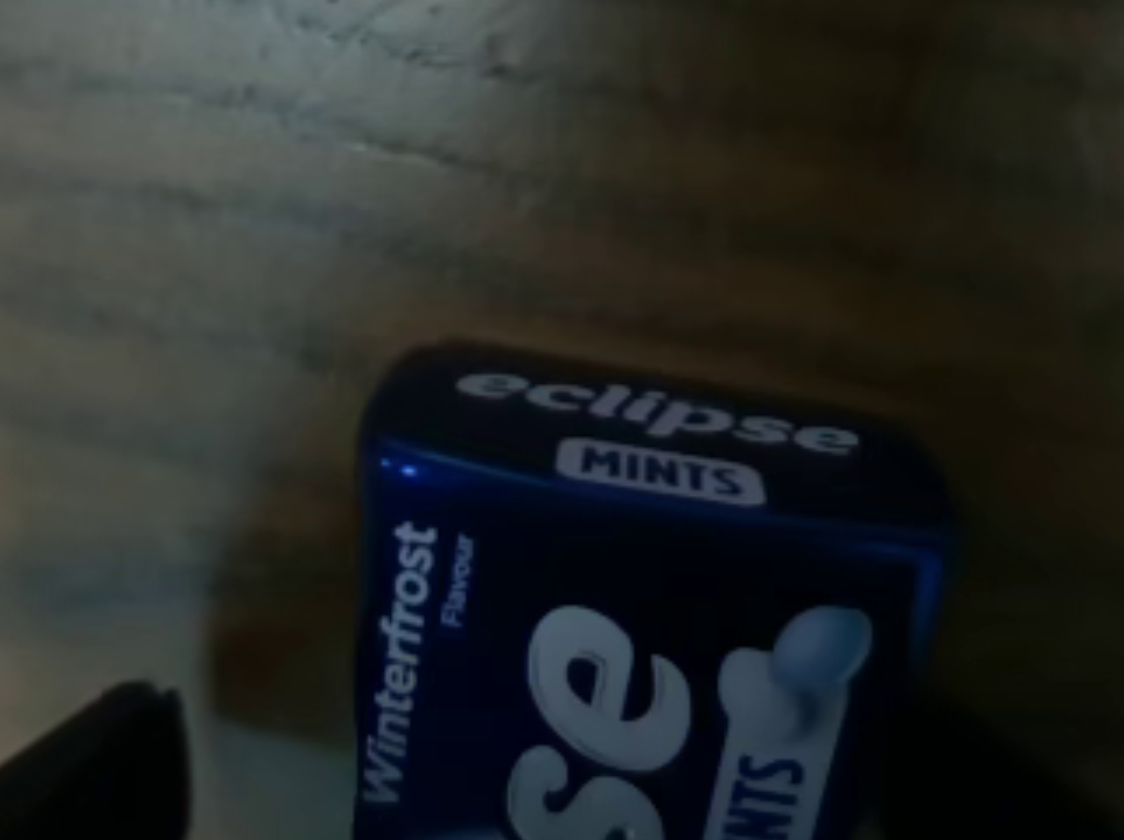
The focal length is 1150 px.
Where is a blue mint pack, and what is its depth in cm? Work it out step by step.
Position in the image: (656, 544)
Edges: (359, 651), (913, 666)
Span in the image = sqrt((913 - 359)^2 + (666 - 651)^2) = 554 px
True span: about 3.6 cm
Depth = focal length * true span / span in the image = 1150 * 3.6 / 554 = 7.5 cm
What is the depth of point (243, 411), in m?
0.097
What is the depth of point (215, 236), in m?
0.093
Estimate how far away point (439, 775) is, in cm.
7.8
